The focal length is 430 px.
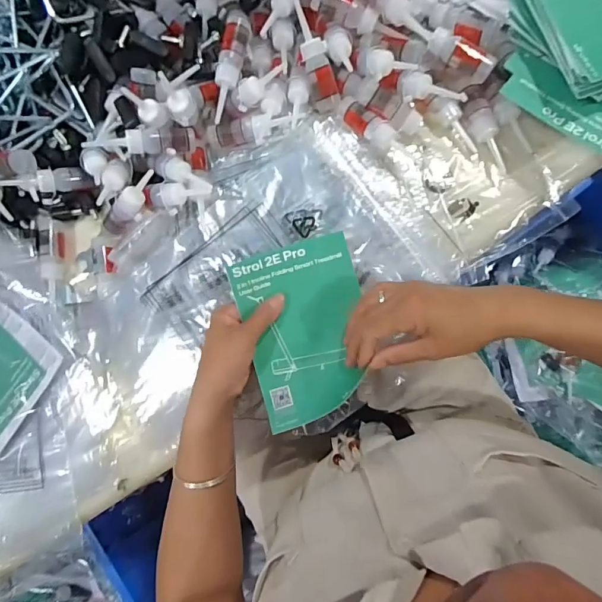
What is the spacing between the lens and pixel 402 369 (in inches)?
22.51

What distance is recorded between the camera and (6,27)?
18.82 inches

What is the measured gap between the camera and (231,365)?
0.412 m

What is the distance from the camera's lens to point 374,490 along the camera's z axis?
1.052 ft

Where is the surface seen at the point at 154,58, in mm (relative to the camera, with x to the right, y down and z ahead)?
(-163, -269, 481)

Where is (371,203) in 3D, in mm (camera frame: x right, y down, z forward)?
(76, -105, 466)

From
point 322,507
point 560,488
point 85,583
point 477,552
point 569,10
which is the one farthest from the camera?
point 85,583

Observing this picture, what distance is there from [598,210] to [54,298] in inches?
38.55

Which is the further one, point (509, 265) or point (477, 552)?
point (509, 265)

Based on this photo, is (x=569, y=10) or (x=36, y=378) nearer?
(x=569, y=10)

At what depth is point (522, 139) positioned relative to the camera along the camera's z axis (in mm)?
456

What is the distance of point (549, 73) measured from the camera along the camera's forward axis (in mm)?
422

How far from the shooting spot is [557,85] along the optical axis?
1.371ft

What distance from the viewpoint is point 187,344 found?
1.596 feet

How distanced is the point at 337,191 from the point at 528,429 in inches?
14.46

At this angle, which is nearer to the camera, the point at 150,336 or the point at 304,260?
the point at 304,260

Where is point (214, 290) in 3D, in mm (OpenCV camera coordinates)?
(-98, -12, 490)

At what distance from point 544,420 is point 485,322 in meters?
0.600

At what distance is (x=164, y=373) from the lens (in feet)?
1.585

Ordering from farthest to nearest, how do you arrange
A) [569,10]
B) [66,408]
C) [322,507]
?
[66,408]
[569,10]
[322,507]

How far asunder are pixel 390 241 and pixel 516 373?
1.799 feet

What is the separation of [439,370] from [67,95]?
54.5cm

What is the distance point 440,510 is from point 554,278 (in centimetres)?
76.3
